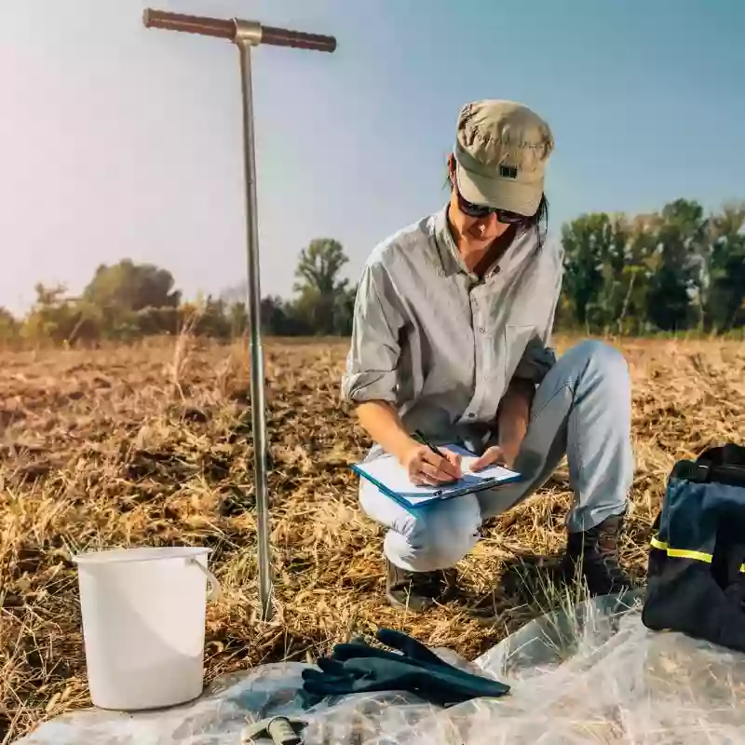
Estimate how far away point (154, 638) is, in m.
1.586
